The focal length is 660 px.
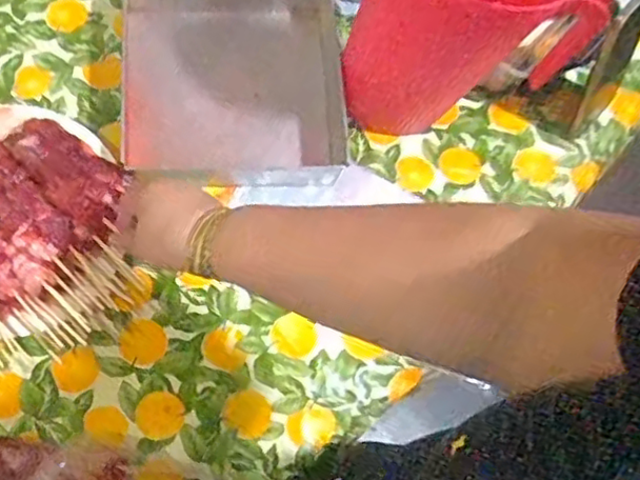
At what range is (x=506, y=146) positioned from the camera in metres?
0.821

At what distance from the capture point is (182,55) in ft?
2.463

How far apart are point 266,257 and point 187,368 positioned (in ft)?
0.688

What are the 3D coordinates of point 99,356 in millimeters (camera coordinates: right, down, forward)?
(-217, 115, 616)

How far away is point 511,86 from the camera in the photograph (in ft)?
2.726

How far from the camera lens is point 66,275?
584 millimetres

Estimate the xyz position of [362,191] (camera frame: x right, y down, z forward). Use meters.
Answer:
(0.037, -0.051, 0.754)

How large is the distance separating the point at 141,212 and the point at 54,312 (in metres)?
0.136

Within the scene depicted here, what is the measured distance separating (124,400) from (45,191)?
21.5cm

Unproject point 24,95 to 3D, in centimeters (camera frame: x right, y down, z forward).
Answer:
(-33.2, -16.3, 70.1)

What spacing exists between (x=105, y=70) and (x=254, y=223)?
34.8 centimetres

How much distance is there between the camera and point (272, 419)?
2.095ft

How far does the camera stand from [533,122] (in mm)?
842

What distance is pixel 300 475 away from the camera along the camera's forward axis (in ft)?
2.047

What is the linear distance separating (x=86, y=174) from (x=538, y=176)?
49.6 centimetres

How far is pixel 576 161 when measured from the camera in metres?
0.846

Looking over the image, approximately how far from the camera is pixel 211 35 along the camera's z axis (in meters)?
0.776
